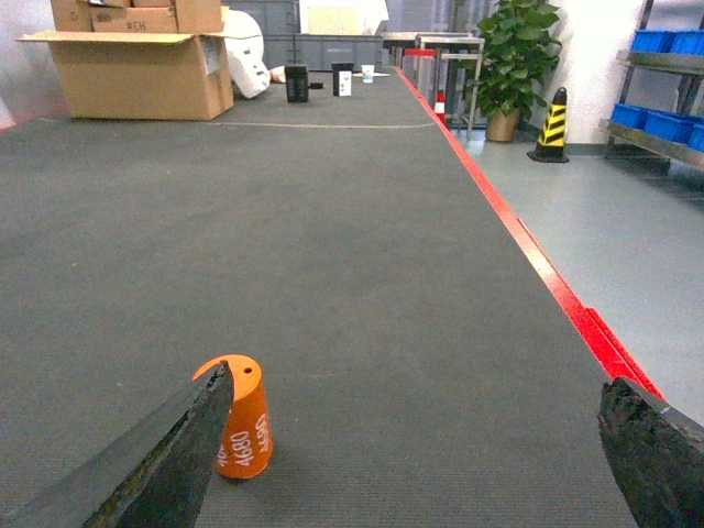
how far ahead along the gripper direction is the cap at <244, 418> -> About 12.0 cm
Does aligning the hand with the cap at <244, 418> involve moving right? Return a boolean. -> False
